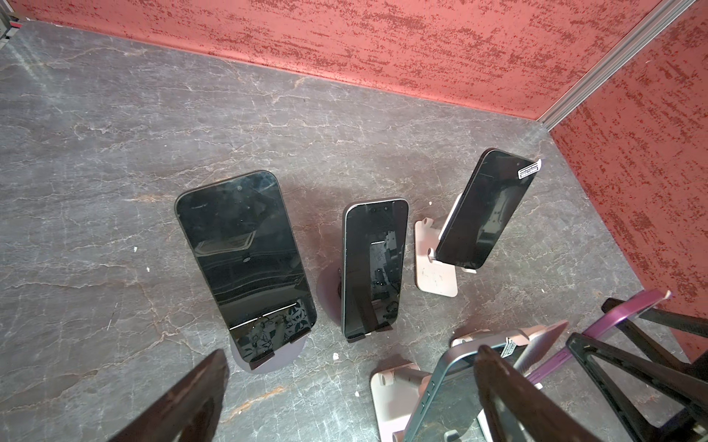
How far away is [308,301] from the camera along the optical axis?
0.231 m

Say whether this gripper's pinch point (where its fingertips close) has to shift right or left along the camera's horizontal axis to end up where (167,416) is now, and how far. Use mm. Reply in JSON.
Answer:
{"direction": "left", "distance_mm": 48}

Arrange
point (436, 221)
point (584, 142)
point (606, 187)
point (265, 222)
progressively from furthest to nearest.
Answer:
point (584, 142) > point (606, 187) > point (436, 221) > point (265, 222)

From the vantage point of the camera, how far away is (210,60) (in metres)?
0.463

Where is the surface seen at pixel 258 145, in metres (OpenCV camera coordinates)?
(-0.151, -0.111, 0.403)

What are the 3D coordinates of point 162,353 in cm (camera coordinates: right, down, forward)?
(-19.1, 12.8, 25.1)

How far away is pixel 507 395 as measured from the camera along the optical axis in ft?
0.252

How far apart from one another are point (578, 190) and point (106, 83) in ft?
3.142

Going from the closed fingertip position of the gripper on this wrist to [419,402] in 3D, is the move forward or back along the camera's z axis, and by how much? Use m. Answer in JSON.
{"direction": "forward", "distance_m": 0.093}

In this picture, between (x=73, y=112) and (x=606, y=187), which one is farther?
(x=606, y=187)

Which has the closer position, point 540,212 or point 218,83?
point 218,83

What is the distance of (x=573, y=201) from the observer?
22.47 inches

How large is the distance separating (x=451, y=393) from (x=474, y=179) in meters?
0.207

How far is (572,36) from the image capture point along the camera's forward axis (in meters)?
0.545

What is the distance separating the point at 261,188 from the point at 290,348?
186 mm

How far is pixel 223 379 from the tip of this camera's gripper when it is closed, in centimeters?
4.8

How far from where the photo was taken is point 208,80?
438 millimetres

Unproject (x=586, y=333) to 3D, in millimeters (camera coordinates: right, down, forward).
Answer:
(189, 86, 199)

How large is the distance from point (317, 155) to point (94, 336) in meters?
0.340

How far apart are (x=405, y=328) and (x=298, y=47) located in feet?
1.720

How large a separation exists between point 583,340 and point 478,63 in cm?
57.8

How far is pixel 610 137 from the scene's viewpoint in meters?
0.609

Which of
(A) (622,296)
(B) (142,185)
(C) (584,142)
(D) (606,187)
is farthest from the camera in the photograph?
(C) (584,142)

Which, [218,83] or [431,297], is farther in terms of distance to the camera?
[218,83]

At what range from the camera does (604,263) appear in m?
0.501

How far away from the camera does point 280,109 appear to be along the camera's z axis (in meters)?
0.454

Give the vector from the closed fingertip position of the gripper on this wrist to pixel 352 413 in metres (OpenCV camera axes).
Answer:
(0.001, 0.149, 0.176)
